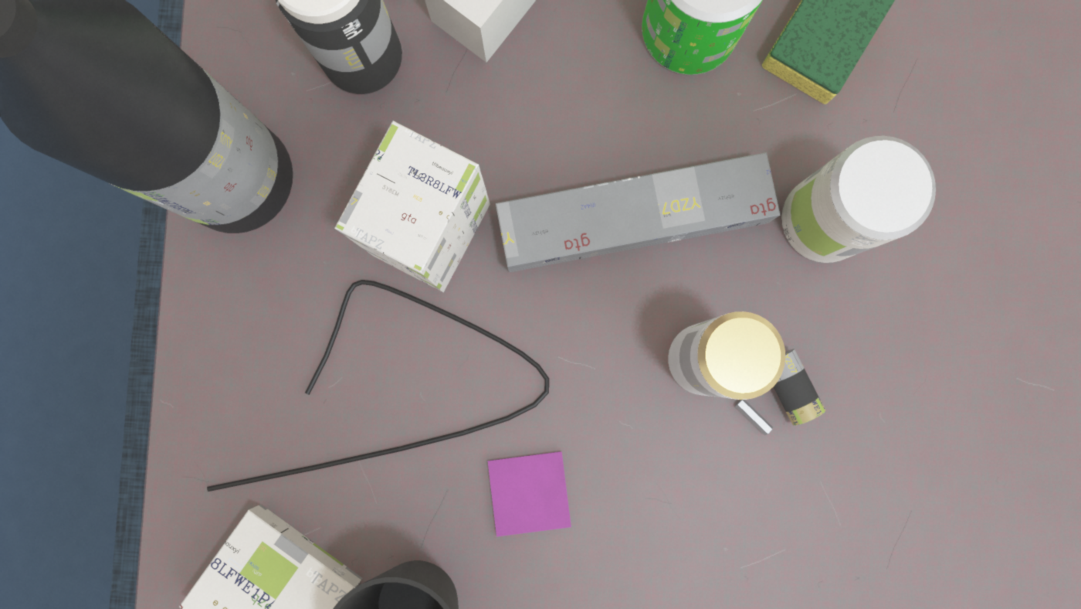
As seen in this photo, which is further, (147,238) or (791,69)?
(147,238)

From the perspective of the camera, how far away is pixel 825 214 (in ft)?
1.898

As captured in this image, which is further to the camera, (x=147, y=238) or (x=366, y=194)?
(x=147, y=238)

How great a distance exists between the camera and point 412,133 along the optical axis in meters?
0.552

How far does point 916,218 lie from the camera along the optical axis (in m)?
0.554

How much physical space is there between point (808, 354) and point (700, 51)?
0.775 feet

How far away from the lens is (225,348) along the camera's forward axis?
670 mm

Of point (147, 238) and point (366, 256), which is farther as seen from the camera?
point (147, 238)

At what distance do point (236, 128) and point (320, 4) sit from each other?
3.63 inches

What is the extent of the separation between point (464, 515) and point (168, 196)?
30.2 cm

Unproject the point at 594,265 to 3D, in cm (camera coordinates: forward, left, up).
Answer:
(67.5, -4.1, 2.9)

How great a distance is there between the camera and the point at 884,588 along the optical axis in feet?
2.152

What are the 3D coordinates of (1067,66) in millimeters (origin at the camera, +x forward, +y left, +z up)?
(687, -405, 183)

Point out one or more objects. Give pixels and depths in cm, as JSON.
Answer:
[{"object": "tile", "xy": [529, 494], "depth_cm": 65.7}, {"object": "battery", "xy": [798, 392], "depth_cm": 64.2}]

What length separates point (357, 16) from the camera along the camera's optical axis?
557 millimetres

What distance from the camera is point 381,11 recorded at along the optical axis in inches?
23.43

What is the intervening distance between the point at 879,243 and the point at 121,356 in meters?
1.094

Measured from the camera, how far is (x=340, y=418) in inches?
26.22
